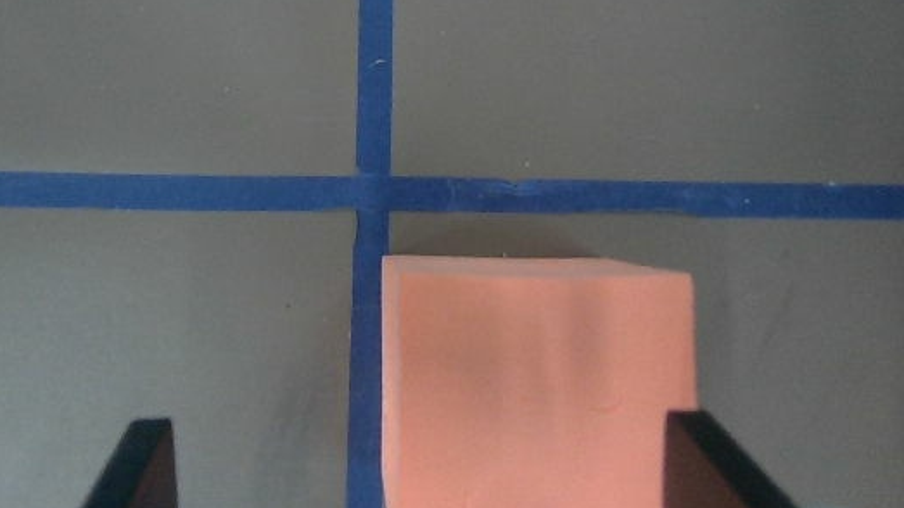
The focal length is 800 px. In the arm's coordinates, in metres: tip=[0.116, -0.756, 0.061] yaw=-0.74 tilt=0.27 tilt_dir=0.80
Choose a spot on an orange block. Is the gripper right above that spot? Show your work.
Orange block: at (533, 374)
Where the gripper would land: (412, 428)
Offset right in the image ≈ 0.026 m
Offset up in the image ≈ 0.010 m
Image right, in the arm's axes = (cos(yaw), sin(yaw)) = (cos(-0.74), sin(-0.74)) = (0.738, -0.674)
Image up, in the arm's axes = (-sin(yaw), cos(yaw)) = (0.674, 0.738)
Move = offset right × image right + offset up × image up = 0.026 × (0.738, -0.674) + 0.010 × (0.674, 0.738) = (0.026, -0.010) m
Target = tip + move = (0.116, -0.756) + (0.026, -0.010) = (0.142, -0.766) m
Length of the move = √(0.026² + (-0.010)²) = 0.028 m
Lined up (within 0.02 m)? 0.028 ≥ 0.02, so no
